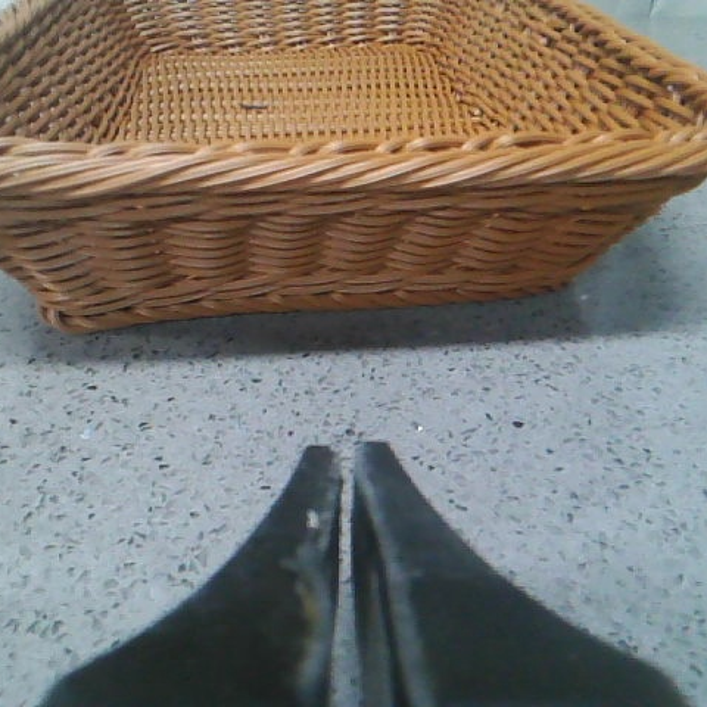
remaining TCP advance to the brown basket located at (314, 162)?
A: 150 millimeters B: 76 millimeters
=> B
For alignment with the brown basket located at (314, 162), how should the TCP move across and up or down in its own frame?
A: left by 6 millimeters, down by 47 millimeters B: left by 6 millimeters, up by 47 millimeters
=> B
